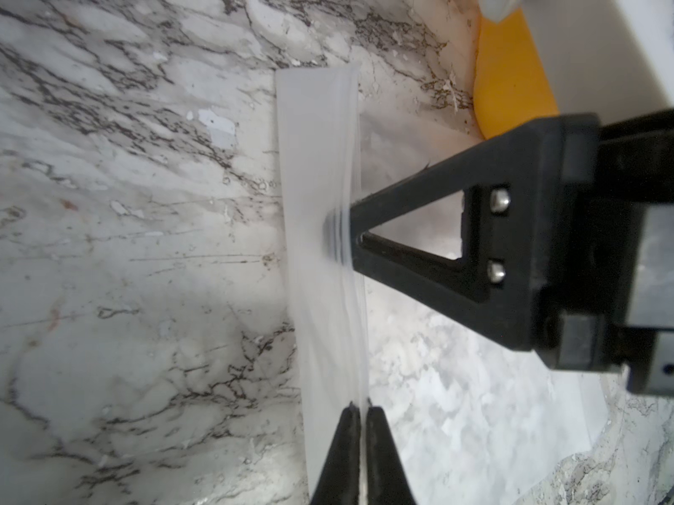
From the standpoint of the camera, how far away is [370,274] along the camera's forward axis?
121 millimetres

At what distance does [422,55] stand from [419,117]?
1.87 inches

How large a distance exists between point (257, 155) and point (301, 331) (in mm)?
80

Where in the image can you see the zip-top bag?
[322,153]

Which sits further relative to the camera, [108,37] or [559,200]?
[108,37]

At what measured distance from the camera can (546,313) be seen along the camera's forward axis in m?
0.068

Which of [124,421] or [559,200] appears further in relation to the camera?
[124,421]

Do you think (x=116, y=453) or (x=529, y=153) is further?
(x=116, y=453)

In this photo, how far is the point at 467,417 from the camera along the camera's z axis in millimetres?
175

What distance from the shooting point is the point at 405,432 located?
0.153 metres

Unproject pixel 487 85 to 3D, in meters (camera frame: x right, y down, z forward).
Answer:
(0.111, -0.114, 0.201)

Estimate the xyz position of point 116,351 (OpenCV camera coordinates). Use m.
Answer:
(-0.076, 0.032, 0.104)

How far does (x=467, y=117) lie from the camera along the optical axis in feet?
0.712

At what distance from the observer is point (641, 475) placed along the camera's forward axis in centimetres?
28.3

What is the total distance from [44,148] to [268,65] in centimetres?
9.4

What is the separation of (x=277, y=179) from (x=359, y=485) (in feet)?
0.382

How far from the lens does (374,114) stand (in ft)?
0.568

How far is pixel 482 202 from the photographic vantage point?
8.5cm
